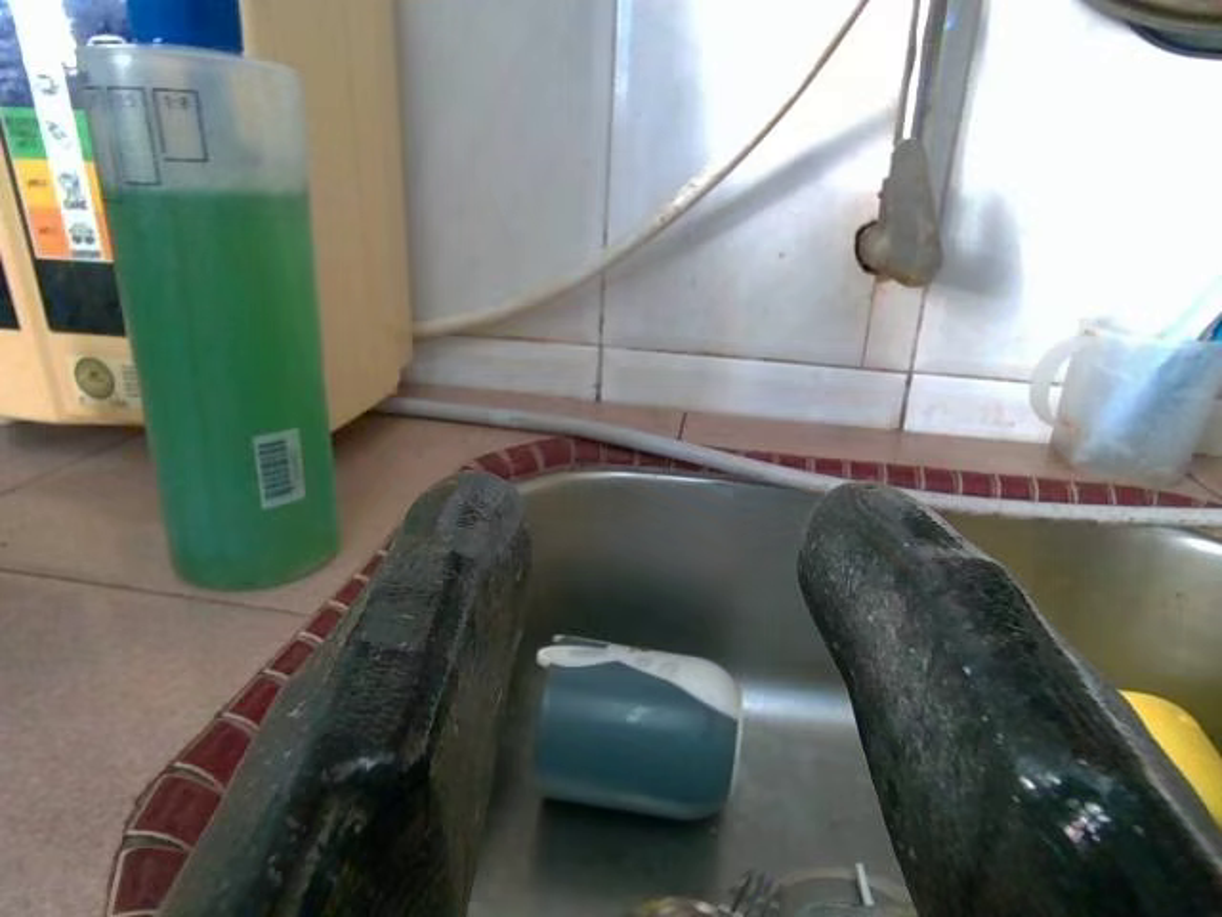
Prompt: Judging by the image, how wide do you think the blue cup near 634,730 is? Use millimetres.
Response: Approximately 93 millimetres.

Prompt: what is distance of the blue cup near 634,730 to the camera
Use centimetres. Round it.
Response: I'd say 35 centimetres.

